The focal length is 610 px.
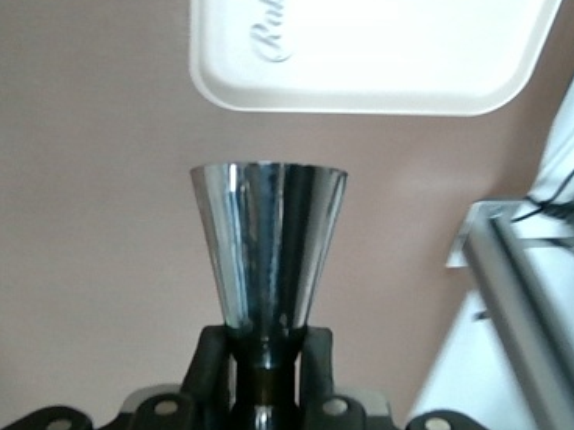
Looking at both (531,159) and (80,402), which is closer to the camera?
(531,159)

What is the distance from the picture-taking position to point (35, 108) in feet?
1.25

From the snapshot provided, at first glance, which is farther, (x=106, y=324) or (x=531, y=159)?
(x=106, y=324)

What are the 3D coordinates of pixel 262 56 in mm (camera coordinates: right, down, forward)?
(-15, -99, 370)

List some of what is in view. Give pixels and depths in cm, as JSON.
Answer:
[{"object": "jigger", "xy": [269, 246], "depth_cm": 14.4}]

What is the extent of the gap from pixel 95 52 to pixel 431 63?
21.2cm

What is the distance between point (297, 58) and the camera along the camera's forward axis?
1.226 feet

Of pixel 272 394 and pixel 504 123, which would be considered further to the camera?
pixel 504 123

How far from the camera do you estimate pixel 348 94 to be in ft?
1.30

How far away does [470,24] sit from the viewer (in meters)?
0.37

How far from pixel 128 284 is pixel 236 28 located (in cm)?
25.5

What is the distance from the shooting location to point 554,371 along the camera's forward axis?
37.7 cm

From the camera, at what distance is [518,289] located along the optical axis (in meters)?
0.44

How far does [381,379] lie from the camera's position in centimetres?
68.0

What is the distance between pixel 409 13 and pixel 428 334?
1.204 feet

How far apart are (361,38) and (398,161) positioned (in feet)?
0.37

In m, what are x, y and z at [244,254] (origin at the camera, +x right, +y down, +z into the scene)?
(-0.010, 0.009, 0.145)

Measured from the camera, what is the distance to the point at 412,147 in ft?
1.45
